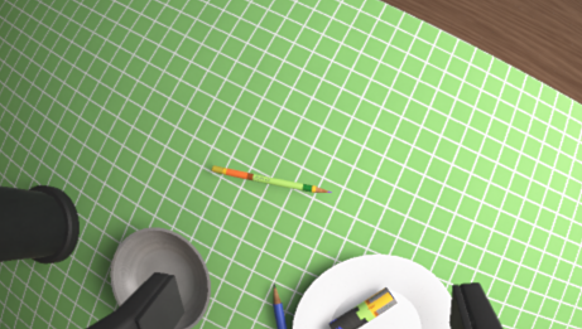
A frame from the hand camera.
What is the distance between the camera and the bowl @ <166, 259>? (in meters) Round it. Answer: Its depth is about 0.43 m.
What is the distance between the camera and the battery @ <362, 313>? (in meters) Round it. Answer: Its depth is about 0.39 m.
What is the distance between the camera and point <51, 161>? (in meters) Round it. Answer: Its depth is about 0.46 m.
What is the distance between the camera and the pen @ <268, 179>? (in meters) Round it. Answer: Its depth is about 0.43 m.
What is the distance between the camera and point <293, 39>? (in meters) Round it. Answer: Its depth is about 0.46 m.
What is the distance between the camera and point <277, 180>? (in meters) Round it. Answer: Its depth is about 0.43 m.
